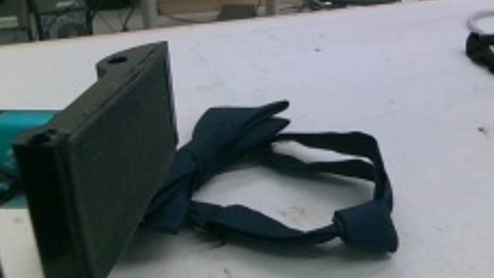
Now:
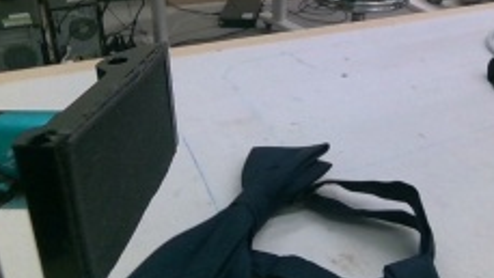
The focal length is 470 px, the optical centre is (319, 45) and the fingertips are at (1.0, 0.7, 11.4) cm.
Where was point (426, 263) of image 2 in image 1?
[378, 209]
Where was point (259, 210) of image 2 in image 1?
[205, 159]
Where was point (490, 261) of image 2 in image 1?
[453, 214]
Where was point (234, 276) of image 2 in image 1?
[165, 216]
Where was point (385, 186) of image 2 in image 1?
[343, 137]
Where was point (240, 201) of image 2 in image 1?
[184, 149]
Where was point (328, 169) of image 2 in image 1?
[286, 125]
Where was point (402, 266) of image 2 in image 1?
[353, 211]
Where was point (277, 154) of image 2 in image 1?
[233, 113]
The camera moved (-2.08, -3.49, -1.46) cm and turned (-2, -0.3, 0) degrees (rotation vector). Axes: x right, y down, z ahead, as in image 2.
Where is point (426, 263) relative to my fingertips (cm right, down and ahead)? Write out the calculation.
Same point in image 1: (378, 209)
Lens distortion: small
With the camera's turn undone = (378, 209) rotated by (2, 0.3, 0) degrees = (380, 191)
Shift in y = 191 - 263 = -72 px
Pixels from centre = 191 - 45 = 146 px
Depth = (focal length * move down - pixels from centre * move ahead) / shift = (470 * (-3.49) - 146 * (-1.46)) / (-72) = (-1640.3 - (-213.16)) / (-72) = -1427.14 / (-72) = 19.8 cm
Right of the camera = (x - centre x) * depth / focal length = (426 - 319) * 19.8 / 470 = 4.5 cm
Down from the camera = (y - centre y) * depth / focal length = (263 - 45) * 19.8 / 470 = 9.2 cm
Offset = (right, down, depth) - fingertips = (4.5, 9.2, 19.8) - (1.0, 0.7, 11.4) = (3.5, 8.5, 8.4) cm
Between the fingers? no
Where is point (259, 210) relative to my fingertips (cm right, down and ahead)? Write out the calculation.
Same point in image 1: (205, 159)
Lens distortion: small
With the camera's turn undone = (205, 159) rotated by (2, 0.3, 0) degrees = (208, 142)
Shift in y = 142 - 210 = -68 px
Pixels from centre = 142 - 45 = 97 px
Depth = (focal length * move down - pixels from centre * move ahead) / shift = (470 * (-3.49) - 97 * (-1.46)) / (-68) = (-1640.3 - (-141.62)) / (-68) = -1498.68 / (-68) = 22.0 cm
Right of the camera = (x - centre x) * depth / focal length = (259 - 319) * 22.0 / 470 = -2.8 cm
Down from the camera = (y - centre y) * depth / focal length = (210 - 45) * 22.0 / 470 = 7.7 cm
Offset = (right, down, depth) - fingertips = (-2.8, 7.7, 22.0) - (1.0, 0.7, 11.4) = (-3.8, 7.0, 10.6) cm
Between the fingers? no
